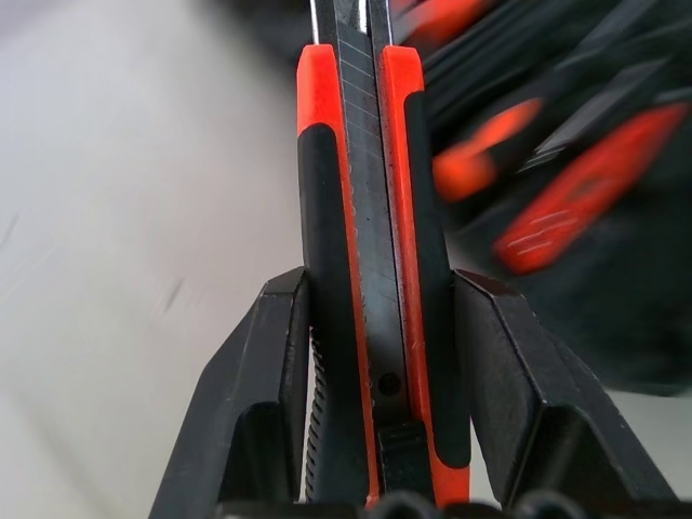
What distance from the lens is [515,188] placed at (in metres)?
0.160

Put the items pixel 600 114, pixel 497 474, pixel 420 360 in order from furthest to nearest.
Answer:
1. pixel 600 114
2. pixel 420 360
3. pixel 497 474

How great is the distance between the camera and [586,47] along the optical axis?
6.90 inches

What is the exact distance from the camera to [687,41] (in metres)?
0.182

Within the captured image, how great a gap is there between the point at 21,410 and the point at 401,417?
0.136 m

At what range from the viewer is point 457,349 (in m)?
0.090

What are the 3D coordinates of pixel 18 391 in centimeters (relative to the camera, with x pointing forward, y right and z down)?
(14.6, -11.4, 4.5)

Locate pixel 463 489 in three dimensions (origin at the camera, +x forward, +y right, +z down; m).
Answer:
(0.086, 0.024, 0.046)

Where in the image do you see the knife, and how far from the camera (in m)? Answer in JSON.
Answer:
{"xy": [361, 249], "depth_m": 0.095}

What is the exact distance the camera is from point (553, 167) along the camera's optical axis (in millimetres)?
162

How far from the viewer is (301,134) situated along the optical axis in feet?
0.314

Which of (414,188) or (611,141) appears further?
(611,141)

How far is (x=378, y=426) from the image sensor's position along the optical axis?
0.088 metres

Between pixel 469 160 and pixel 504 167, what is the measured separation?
14 millimetres

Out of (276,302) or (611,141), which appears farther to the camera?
(611,141)

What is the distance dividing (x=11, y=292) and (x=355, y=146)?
0.143m

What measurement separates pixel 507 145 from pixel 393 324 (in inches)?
4.09

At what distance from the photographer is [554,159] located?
163 mm
